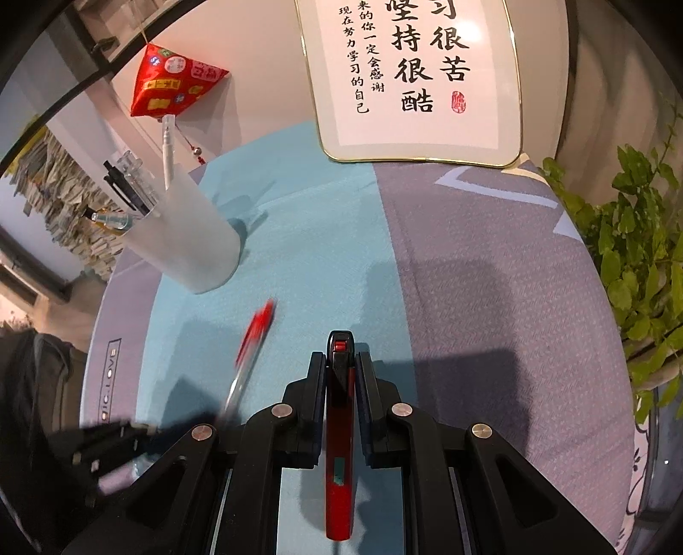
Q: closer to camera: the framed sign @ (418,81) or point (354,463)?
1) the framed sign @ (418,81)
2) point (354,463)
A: 2) point (354,463)
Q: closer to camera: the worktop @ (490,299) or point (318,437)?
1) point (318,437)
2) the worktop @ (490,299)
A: 1) point (318,437)
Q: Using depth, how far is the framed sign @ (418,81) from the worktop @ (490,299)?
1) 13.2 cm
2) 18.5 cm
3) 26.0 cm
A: 2) 18.5 cm
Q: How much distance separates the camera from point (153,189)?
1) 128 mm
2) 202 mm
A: 1) 128 mm
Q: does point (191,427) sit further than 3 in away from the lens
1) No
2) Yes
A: 2) Yes
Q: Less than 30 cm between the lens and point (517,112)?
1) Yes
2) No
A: 1) Yes
